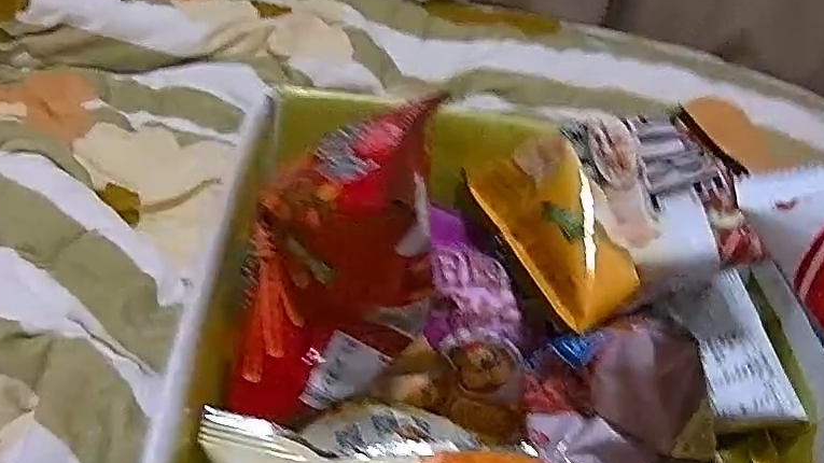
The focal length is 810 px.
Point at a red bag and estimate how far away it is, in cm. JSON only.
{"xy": [338, 265], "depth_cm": 25.4}
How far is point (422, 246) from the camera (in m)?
0.26
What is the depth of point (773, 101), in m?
1.13
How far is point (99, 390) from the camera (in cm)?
54.1
